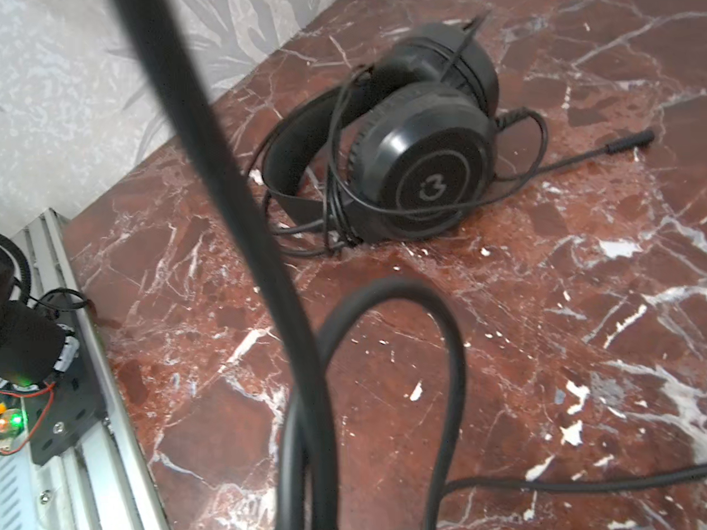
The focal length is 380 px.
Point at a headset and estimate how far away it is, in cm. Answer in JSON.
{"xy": [424, 96], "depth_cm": 23.9}
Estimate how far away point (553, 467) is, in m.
0.200
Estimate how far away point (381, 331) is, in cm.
27.8
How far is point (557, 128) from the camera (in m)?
0.315
